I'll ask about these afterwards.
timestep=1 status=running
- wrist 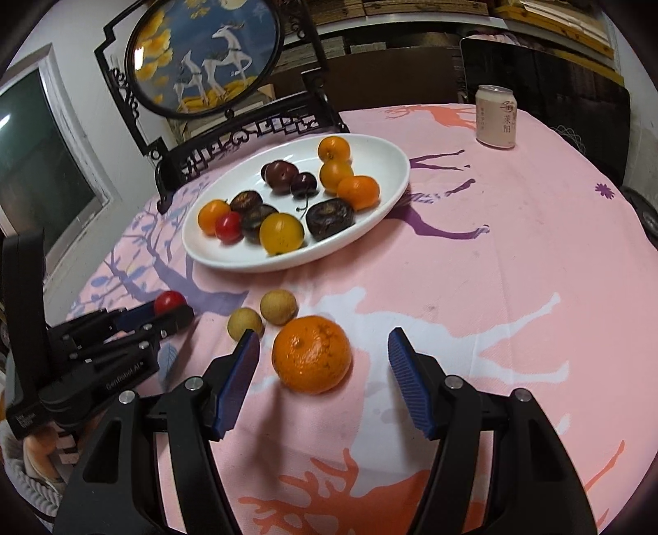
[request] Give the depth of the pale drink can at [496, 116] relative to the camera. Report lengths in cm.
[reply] 23.9
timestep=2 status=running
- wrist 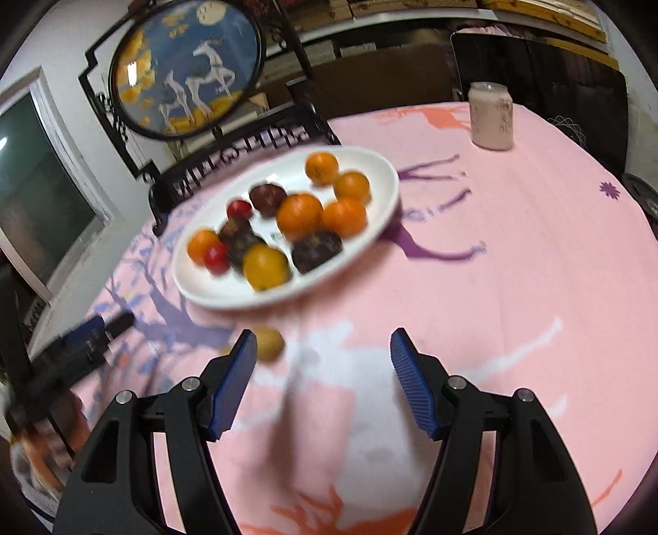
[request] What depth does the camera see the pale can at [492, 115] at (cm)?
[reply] 22.5
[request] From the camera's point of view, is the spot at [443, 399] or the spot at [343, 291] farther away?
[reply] spot at [343, 291]
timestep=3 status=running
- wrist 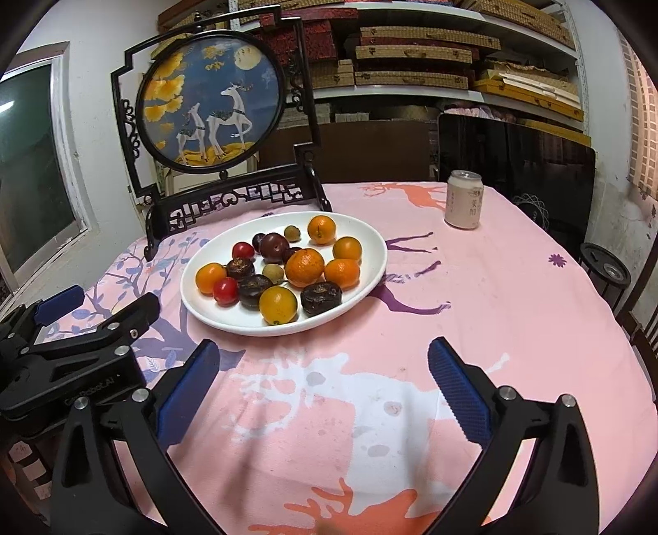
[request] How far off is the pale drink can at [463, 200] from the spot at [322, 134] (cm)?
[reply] 92.0
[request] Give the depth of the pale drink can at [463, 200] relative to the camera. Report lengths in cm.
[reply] 35.2
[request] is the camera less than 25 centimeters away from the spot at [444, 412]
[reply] yep
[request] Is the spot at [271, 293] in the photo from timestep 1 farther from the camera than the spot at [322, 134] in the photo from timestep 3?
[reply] nope
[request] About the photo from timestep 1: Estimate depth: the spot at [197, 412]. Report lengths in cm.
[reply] 6.4
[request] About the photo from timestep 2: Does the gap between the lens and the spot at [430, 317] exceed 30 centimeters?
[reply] nope
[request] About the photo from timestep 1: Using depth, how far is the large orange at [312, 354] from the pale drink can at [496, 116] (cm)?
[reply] 36.4
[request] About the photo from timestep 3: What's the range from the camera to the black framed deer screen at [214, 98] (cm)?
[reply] 36.8
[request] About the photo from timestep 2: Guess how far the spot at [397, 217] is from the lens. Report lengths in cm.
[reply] 22.8
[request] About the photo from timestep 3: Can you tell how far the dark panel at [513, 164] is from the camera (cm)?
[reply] 86.1
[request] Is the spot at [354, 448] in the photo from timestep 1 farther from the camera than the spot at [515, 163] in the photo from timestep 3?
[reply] nope
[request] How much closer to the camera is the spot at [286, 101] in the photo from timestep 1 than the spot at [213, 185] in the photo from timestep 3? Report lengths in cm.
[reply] 6.7
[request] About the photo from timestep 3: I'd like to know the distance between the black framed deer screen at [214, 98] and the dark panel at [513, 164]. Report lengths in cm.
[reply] 120.4
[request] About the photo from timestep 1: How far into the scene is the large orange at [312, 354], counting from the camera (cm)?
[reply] 12.5
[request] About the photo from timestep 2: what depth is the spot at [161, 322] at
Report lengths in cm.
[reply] 23.7
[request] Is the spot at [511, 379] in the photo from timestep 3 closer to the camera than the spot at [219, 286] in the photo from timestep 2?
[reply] yep
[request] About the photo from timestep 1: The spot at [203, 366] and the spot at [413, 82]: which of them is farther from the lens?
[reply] spot at [413, 82]
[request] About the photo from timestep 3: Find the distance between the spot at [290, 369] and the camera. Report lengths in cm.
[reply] 20.6
